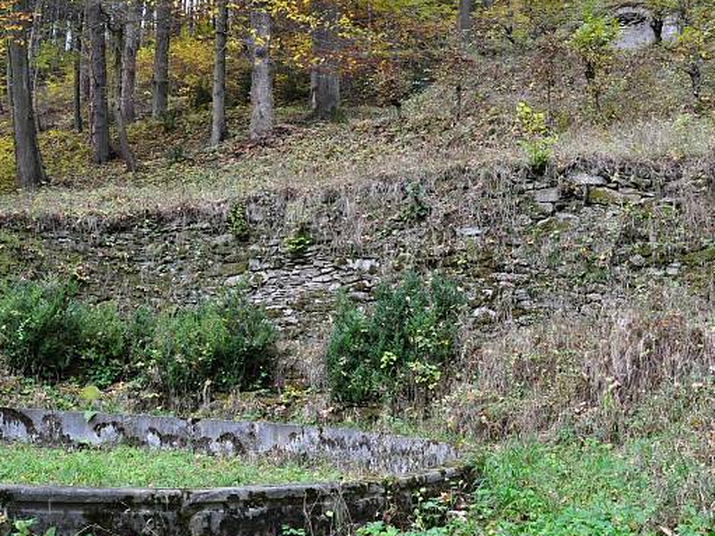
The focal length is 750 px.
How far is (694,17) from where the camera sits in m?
17.7

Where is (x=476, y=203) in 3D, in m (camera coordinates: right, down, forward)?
(1.74, -0.96, 11.32)

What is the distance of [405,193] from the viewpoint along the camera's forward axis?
11875 mm

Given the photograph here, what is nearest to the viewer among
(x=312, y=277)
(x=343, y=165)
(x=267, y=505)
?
(x=267, y=505)

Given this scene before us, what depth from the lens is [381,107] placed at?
1895cm

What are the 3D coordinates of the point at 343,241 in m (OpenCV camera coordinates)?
(-0.23, -0.41, 11.69)

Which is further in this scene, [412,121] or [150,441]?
[412,121]

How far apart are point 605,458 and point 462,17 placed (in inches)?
757

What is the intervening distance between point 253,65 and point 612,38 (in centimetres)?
760

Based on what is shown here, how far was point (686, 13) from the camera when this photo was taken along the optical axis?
17848 mm

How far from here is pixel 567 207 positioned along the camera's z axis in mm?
10901

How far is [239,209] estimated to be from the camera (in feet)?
41.5

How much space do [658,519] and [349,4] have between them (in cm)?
1901

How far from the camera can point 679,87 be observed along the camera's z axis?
14904 mm

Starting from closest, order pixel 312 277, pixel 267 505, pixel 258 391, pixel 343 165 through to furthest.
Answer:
pixel 267 505, pixel 258 391, pixel 312 277, pixel 343 165

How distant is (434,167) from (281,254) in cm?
281

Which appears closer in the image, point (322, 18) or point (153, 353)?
point (153, 353)

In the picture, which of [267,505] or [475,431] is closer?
[267,505]

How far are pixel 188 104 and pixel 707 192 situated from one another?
1555cm

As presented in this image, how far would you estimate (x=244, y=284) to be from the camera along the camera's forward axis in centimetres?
1176

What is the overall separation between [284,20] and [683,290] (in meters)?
12.1

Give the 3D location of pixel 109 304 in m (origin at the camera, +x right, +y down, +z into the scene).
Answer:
(-3.80, 0.56, 11.22)

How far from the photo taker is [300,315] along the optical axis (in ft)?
36.6
